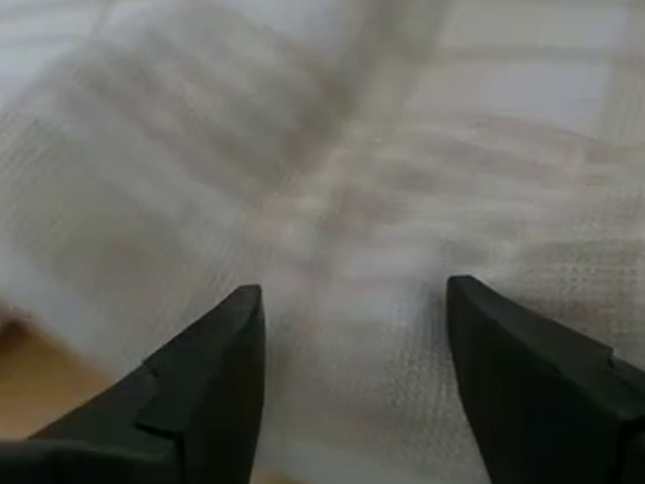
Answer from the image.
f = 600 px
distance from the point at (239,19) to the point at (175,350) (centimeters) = 10
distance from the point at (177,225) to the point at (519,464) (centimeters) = 8
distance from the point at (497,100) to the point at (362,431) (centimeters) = 7
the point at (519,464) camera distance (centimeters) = 8
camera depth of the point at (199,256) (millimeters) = 122
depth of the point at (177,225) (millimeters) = 123
